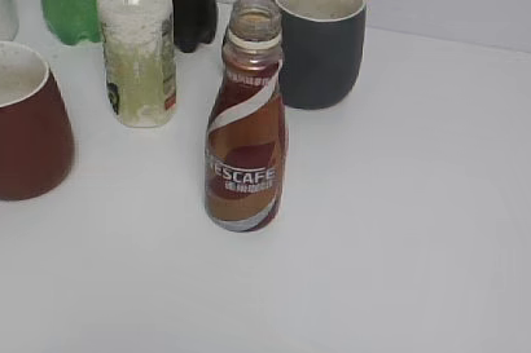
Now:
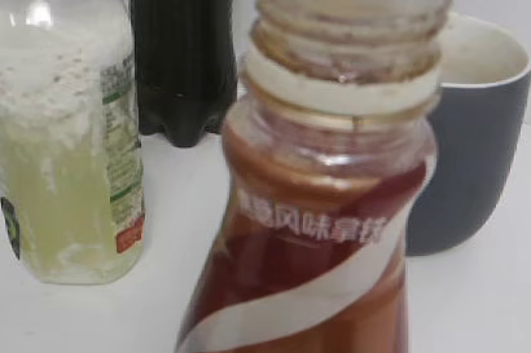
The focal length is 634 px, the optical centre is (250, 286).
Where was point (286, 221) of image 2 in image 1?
[241, 80]
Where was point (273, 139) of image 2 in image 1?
[237, 56]
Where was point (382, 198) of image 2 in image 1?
[267, 72]
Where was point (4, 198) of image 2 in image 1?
[112, 83]
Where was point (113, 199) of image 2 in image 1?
[164, 82]
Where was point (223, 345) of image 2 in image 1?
[224, 123]
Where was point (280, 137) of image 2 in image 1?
[238, 55]
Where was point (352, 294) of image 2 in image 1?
[262, 102]
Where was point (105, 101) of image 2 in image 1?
[162, 35]
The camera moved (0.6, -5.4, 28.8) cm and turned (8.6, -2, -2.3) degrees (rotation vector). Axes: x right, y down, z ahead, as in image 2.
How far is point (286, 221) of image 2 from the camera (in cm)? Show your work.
Same point in image 1: (241, 80)
Lens distortion: small
With the camera's turn undone = (241, 80) rotated by (-8.6, 2, 2.3) degrees = (269, 181)
Disparity in y = 181 - 221 = -40 px
Pixels from centre = 181 - 286 = -105 px
Depth = (focal length × move down - pixels from centre × move ahead) / disparity = (634 × (-5.4) - (-105) × 28.8) / (-40) = (-3423.6 - (-3024)) / (-40) = -399.6 / (-40) = 10.0 cm
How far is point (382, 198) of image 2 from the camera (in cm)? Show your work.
Same point in image 1: (267, 72)
Lens distortion: small
With the camera's turn undone = (267, 72) rotated by (-8.6, 2, 2.3) degrees = (295, 175)
Disparity in x = 295 - 382 = -87 px
Pixels from centre = 295 - 250 = 45 px
Depth = (focal length × move right - pixels from centre × move ahead) / disparity = (634 × 0.6 - 45 × 28.8) / (-87) = (380.4 - 1296) / (-87) = -915.6 / (-87) = 10.5 cm
